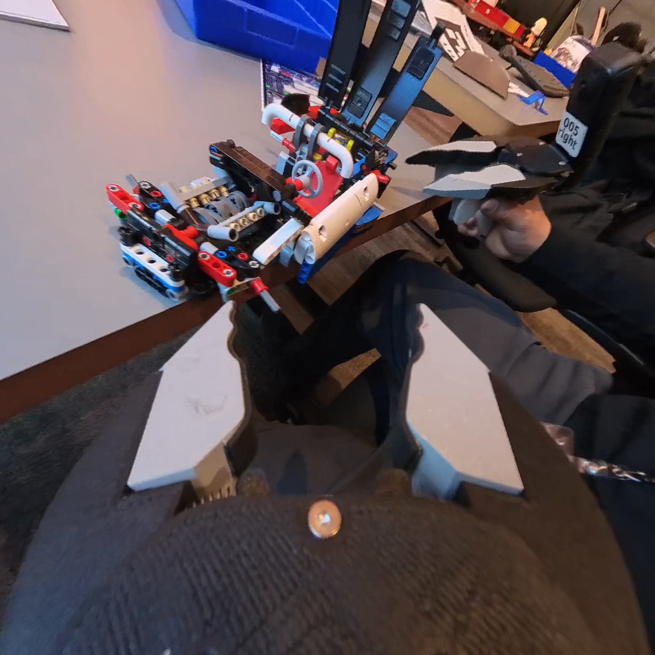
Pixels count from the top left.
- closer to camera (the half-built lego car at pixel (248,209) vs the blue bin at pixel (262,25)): The half-built lego car
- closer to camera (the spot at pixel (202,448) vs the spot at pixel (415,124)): The spot at pixel (202,448)
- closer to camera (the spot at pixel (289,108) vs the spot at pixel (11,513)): The spot at pixel (289,108)
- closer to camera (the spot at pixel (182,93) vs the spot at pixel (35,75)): The spot at pixel (35,75)
